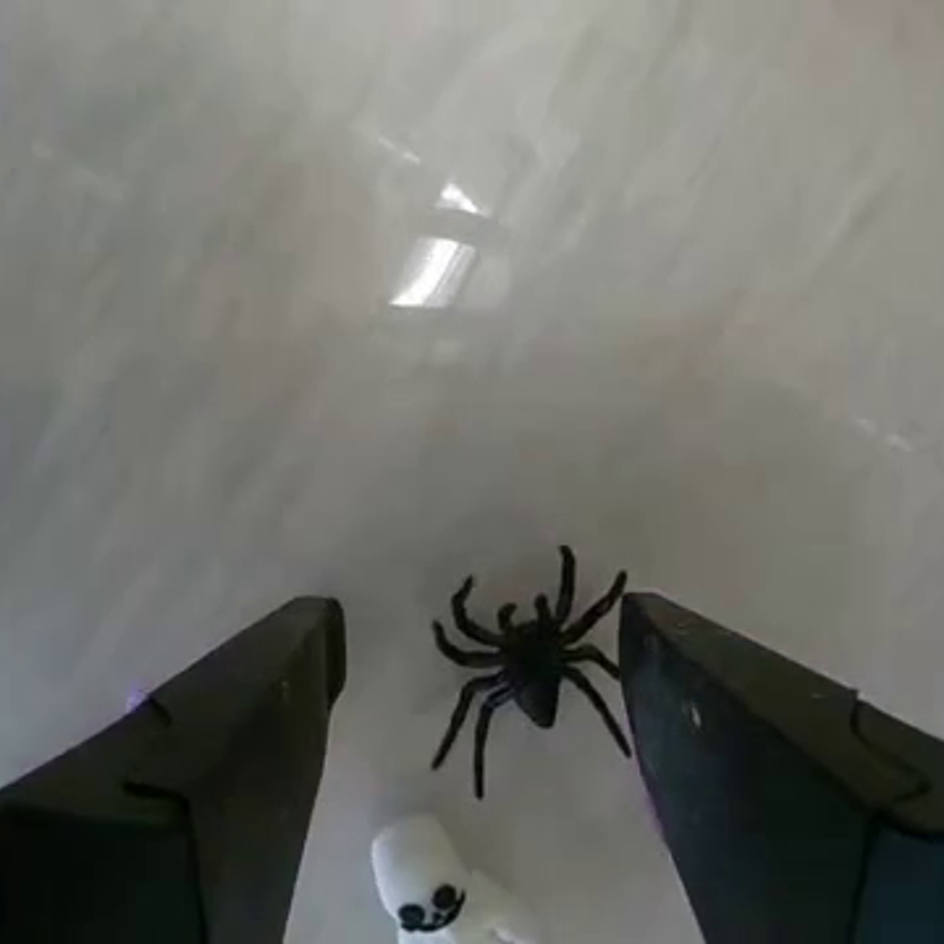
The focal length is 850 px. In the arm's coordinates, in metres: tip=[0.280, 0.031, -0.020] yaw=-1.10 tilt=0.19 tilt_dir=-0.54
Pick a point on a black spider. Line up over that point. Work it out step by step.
Black spider: pixel (525, 654)
Where the gripper would land: (474, 628)
Offset right in the image ≈ 0.004 m
Offset up in the image ≈ 0.001 m
Image right, in the arm's axes = (cos(yaw), sin(yaw)) = (cos(-1.10), sin(-1.10)) = (0.454, -0.891)
Image up, in the arm's axes = (-sin(yaw), cos(yaw)) = (0.891, 0.454)
Move = offset right × image right + offset up × image up = 0.004 × (0.454, -0.891) + 0.001 × (0.891, 0.454) = (0.003, -0.003) m
Target = tip + move = (0.280, 0.031) + (0.003, -0.003) = (0.283, 0.028) m
Length of the move = √(0.003² + (-0.003)²) = 0.004 m
Lined up already (within 0.02 m)? 0.004 < 0.02, so yes
